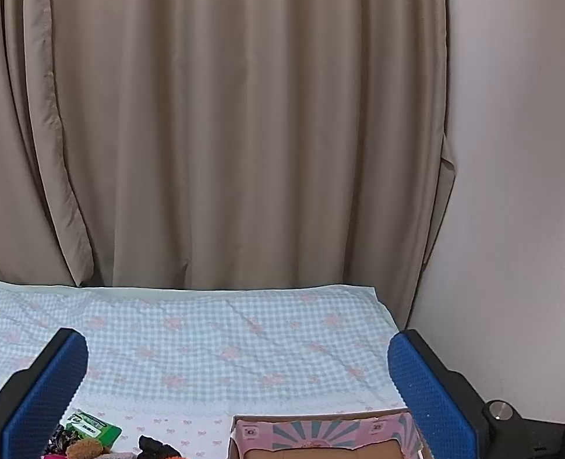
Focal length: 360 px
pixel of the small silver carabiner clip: not visible
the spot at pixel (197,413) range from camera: 63.0 cm
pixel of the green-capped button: can't see any green-capped button
